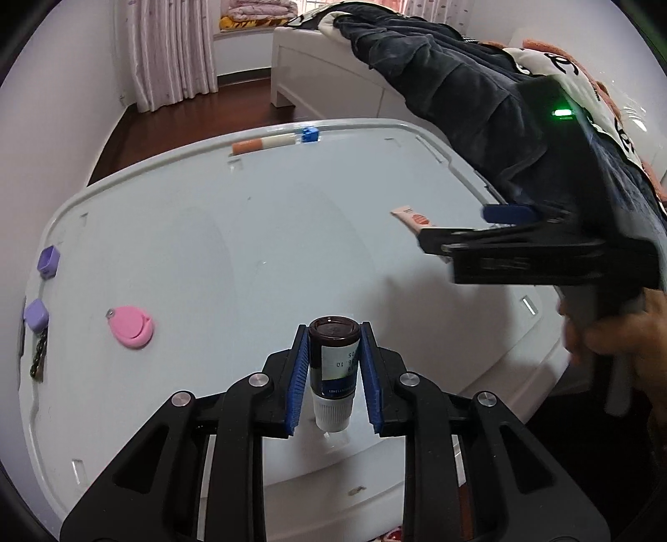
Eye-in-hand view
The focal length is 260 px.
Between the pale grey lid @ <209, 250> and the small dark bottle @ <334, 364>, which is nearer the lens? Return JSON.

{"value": "small dark bottle"}

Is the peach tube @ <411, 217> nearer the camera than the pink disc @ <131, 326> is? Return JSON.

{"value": false}

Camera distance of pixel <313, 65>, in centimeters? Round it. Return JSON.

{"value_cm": 71}

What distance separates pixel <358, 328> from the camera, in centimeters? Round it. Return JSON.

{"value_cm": 11}

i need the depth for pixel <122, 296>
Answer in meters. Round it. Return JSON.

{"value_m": 0.17}

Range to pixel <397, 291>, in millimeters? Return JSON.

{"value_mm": 209}

